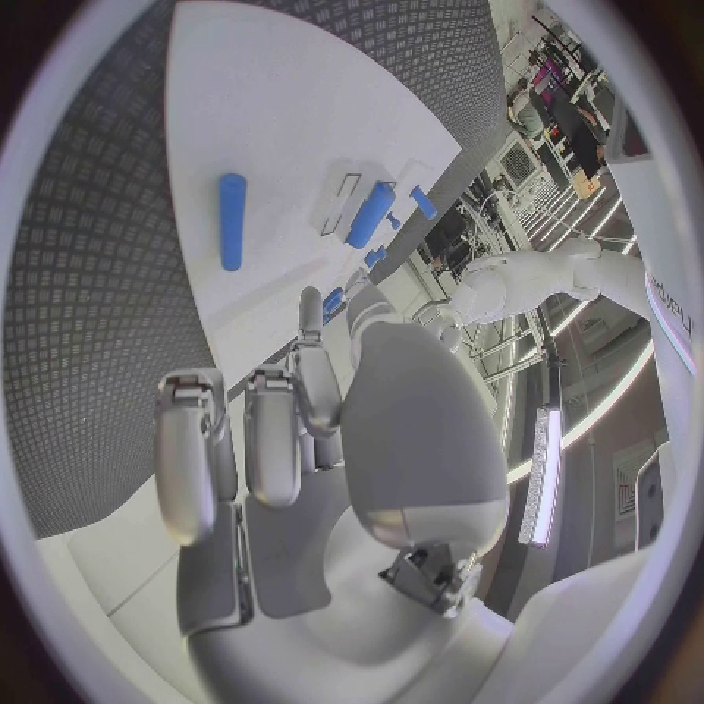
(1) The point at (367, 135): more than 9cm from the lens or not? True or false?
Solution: true
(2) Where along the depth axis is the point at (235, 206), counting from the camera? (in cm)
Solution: 7.9cm
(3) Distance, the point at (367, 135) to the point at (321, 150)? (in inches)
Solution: 1.7in
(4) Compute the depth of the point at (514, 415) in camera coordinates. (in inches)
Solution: 64.3in
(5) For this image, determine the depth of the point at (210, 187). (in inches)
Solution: 2.9in
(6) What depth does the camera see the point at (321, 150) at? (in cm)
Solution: 10.6cm
